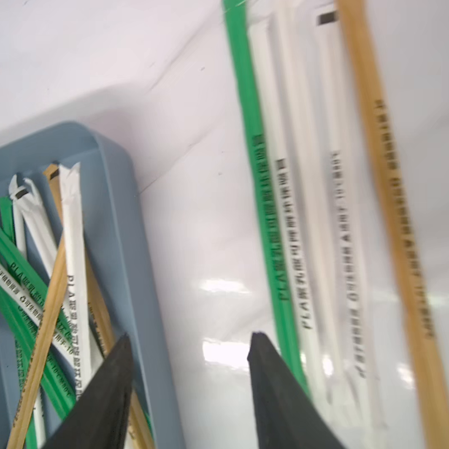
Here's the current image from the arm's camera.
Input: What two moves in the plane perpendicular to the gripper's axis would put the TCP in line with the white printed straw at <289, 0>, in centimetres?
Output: 5.5 right, then 11.1 up
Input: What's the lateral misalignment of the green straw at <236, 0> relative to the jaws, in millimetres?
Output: 26 right
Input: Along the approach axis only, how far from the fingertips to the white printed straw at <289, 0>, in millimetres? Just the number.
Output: 131
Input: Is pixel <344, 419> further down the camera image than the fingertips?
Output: yes
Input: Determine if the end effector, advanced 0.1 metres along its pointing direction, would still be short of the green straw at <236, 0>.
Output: yes
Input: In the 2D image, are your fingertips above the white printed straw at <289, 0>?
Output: no
